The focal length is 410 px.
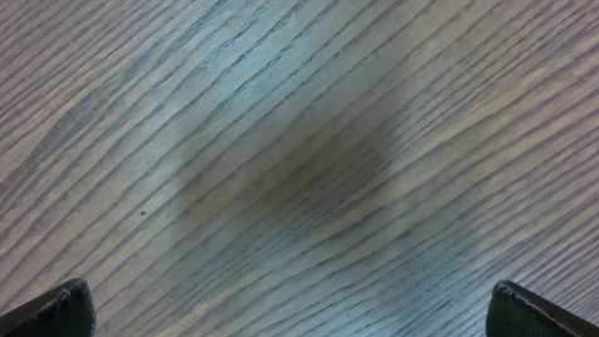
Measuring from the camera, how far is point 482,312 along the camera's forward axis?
21.9cm

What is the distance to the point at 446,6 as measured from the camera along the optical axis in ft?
0.64

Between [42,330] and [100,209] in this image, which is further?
[100,209]

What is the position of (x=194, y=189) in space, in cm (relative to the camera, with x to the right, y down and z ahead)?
(-5.3, 1.0, 20.5)

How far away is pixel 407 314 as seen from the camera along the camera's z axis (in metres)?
0.22

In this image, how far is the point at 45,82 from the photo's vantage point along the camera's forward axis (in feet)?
0.64

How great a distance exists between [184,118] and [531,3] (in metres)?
0.18

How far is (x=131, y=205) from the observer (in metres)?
0.21

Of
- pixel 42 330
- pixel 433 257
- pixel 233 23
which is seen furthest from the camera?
pixel 433 257

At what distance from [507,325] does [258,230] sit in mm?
137

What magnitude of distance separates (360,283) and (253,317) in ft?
0.19

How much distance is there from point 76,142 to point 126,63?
0.156 ft

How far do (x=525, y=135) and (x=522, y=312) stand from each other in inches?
5.79

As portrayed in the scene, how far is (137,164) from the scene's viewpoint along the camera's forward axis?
0.665 ft

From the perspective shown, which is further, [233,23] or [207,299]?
[207,299]

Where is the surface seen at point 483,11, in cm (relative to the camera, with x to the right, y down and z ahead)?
(8.9, -7.6, 19.6)

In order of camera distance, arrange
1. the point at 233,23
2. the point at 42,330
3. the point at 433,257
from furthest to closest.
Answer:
the point at 433,257 → the point at 233,23 → the point at 42,330

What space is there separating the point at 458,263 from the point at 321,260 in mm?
71

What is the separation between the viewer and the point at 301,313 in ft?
0.71

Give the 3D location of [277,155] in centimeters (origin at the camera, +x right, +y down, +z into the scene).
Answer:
(-1.1, -0.7, 20.4)

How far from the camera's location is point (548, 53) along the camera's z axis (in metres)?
0.20

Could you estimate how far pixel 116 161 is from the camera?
0.663ft

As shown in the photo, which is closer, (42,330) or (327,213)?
(42,330)
